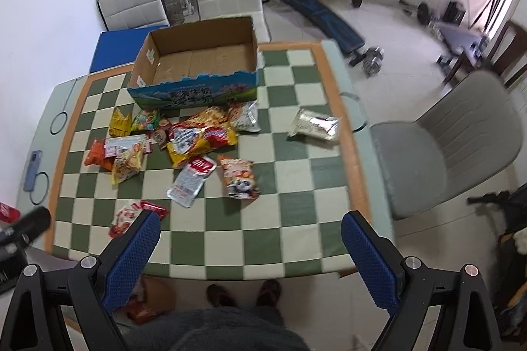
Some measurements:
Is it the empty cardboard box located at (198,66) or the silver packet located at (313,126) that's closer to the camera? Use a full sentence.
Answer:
The nearer to the camera, of the empty cardboard box located at (198,66) and the silver packet located at (313,126), is the silver packet.
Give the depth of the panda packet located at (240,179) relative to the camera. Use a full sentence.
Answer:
Judging by eye, the panda packet located at (240,179) is 51.6cm from the camera.
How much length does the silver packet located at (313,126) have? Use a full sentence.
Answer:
Measured along its longest side, the silver packet located at (313,126) is about 11.9cm.
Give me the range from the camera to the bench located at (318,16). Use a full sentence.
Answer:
From the lens, the bench located at (318,16) is about 163.4cm away.
